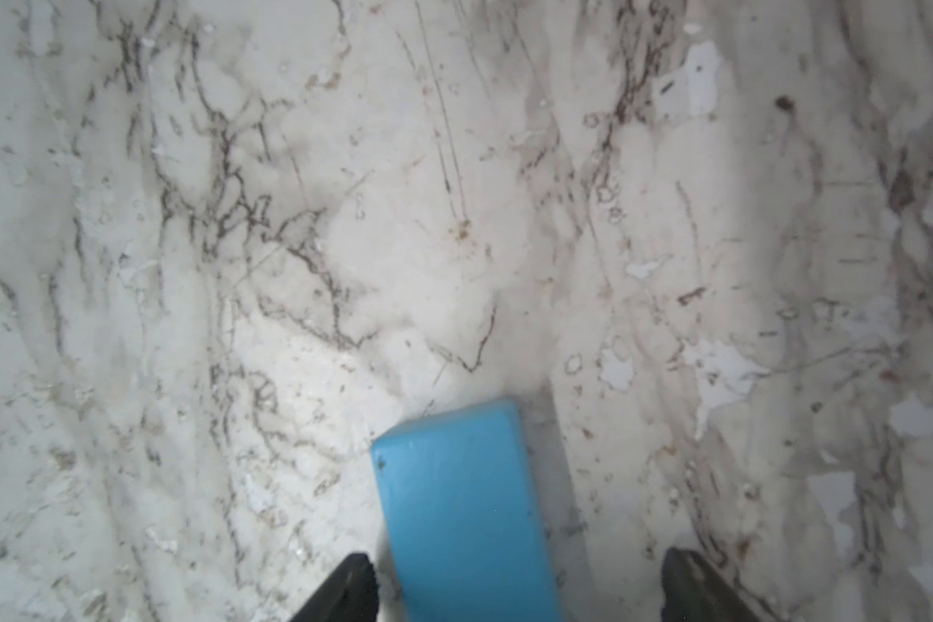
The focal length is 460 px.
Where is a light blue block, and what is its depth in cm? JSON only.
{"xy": [458, 496], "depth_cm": 8.7}
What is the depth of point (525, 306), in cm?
10.2
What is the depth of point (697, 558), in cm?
9.2
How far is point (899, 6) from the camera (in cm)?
9.8
